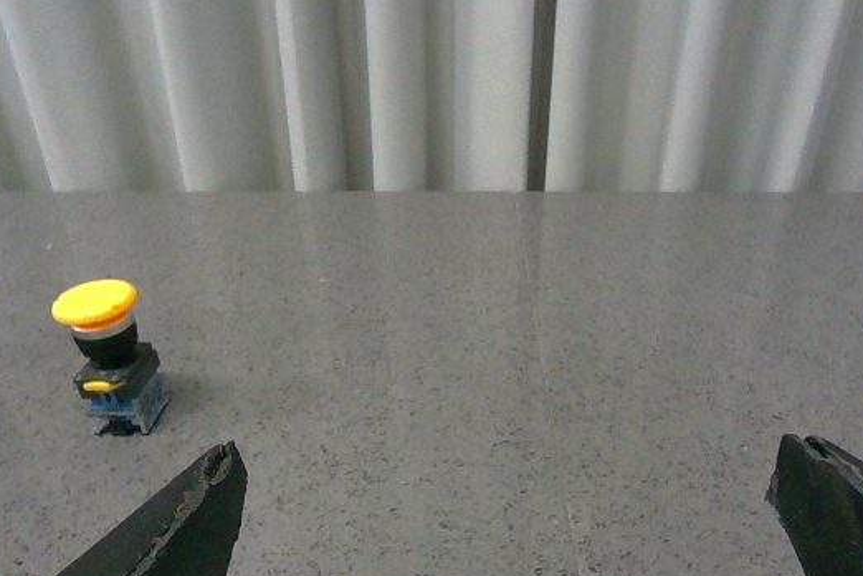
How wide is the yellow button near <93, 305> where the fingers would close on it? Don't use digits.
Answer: Four centimetres
